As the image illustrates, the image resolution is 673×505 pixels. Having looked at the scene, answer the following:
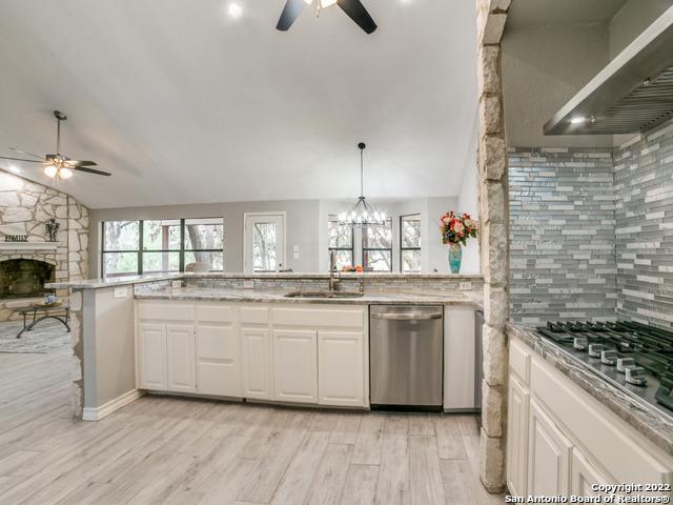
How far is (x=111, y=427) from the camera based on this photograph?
2.34 metres

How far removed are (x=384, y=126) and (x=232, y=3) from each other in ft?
7.73

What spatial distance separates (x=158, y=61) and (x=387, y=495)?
4799 millimetres

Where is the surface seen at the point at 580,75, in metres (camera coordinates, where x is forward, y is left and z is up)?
(1.53, -1.13, 0.82)

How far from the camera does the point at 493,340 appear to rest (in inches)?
64.1

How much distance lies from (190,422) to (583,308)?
8.42 ft

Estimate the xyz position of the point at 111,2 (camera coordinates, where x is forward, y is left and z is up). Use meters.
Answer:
(3.38, 2.30, 2.56)

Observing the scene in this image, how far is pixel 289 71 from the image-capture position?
392 centimetres

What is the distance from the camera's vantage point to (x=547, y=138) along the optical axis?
1.55 m

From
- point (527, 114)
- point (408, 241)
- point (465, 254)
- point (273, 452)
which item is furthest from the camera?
point (408, 241)

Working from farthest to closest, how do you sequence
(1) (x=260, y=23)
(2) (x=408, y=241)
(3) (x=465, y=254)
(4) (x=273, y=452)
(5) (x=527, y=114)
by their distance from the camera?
(2) (x=408, y=241)
(3) (x=465, y=254)
(1) (x=260, y=23)
(4) (x=273, y=452)
(5) (x=527, y=114)

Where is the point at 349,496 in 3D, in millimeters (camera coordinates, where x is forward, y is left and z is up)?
(1660, -66, -1227)

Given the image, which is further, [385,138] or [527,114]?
[385,138]

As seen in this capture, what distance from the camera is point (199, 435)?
2.23m

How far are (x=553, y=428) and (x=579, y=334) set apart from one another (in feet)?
1.21

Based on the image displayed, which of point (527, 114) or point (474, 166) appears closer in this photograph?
point (527, 114)

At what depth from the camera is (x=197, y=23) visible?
11.3 ft

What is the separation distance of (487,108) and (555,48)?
0.39m

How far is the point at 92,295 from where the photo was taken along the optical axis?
8.07 ft

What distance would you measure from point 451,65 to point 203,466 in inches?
172

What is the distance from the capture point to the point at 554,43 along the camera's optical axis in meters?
1.57

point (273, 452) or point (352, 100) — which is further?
point (352, 100)

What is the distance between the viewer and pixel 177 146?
17.5 feet
